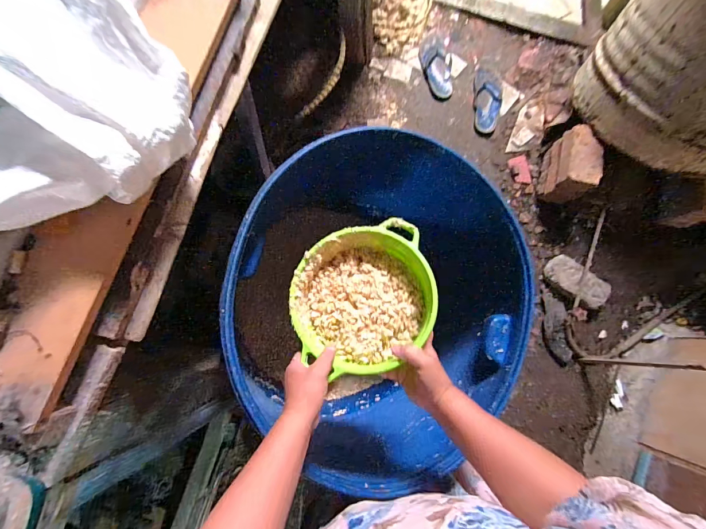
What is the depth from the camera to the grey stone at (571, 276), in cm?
119.6
